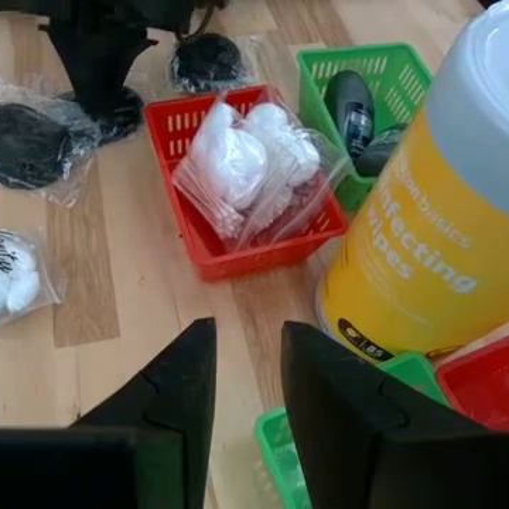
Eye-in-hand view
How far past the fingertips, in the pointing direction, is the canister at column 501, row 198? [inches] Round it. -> 3 in
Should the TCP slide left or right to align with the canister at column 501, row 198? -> Right
